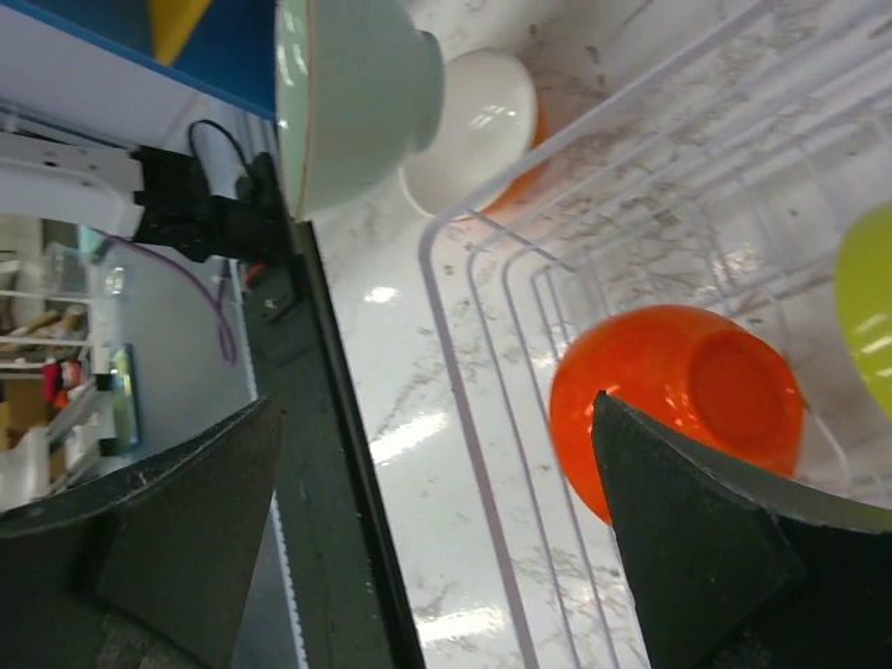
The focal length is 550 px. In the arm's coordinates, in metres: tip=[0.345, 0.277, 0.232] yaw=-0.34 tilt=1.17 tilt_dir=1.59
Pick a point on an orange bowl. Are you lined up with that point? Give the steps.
Orange bowl: at (686, 365)
Going straight down, the gripper lands at: (682, 420)
Error right in the image ≈ 0.037 m
Error up in the image ≈ 0.019 m
Image right, in the arm's axes = (cos(yaw), sin(yaw)) = (cos(-0.34), sin(-0.34)) = (0.943, -0.333)
Image up, in the arm's axes = (-sin(yaw), cos(yaw)) = (0.333, 0.943)
Move = error right × image right + error up × image up = 0.037 × (0.943, -0.333) + 0.019 × (0.333, 0.943) = (0.041, 0.006) m
New position = tip + move = (0.345, 0.277) + (0.041, 0.006) = (0.386, 0.283) m
Length of the move = √(0.041² + 0.006²) = 0.041 m
Lined up (within 0.02 m)? 0.041 ≥ 0.02, so no
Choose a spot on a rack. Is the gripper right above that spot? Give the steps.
Rack: at (707, 195)
Going straight down, the gripper lands at: (682, 420)
Error right in the image ≈ 0.026 m
Error up in the image ≈ 0.129 m
Image right, in the arm's axes = (cos(yaw), sin(yaw)) = (cos(-0.34), sin(-0.34)) = (0.943, -0.333)
Image up, in the arm's axes = (-sin(yaw), cos(yaw)) = (0.333, 0.943)
Move = error right × image right + error up × image up = 0.026 × (0.943, -0.333) + 0.129 × (0.333, 0.943) = (0.067, 0.113) m
New position = tip + move = (0.345, 0.277) + (0.067, 0.113) = (0.412, 0.390) m
Length of the move = √(0.067² + 0.113²) = 0.131 m
Lined up (within 0.02 m)? 0.131 ≥ 0.02, so no
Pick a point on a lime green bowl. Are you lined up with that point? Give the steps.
Lime green bowl: at (866, 251)
Going straight down, the gripper lands at: (682, 420)
Error right in the image ≈ 0.096 m
Error up in the image ≈ 0.055 m
Image right, in the arm's axes = (cos(yaw), sin(yaw)) = (cos(-0.34), sin(-0.34)) = (0.943, -0.333)
Image up, in the arm's axes = (-sin(yaw), cos(yaw)) = (0.333, 0.943)
Move = error right × image right + error up × image up = 0.096 × (0.943, -0.333) + 0.055 × (0.333, 0.943) = (0.109, 0.020) m
New position = tip + move = (0.345, 0.277) + (0.109, 0.020) = (0.454, 0.297) m
Length of the move = √(0.109² + 0.020²) = 0.111 m
Lined up (within 0.02 m)? 0.111 ≥ 0.02, so no
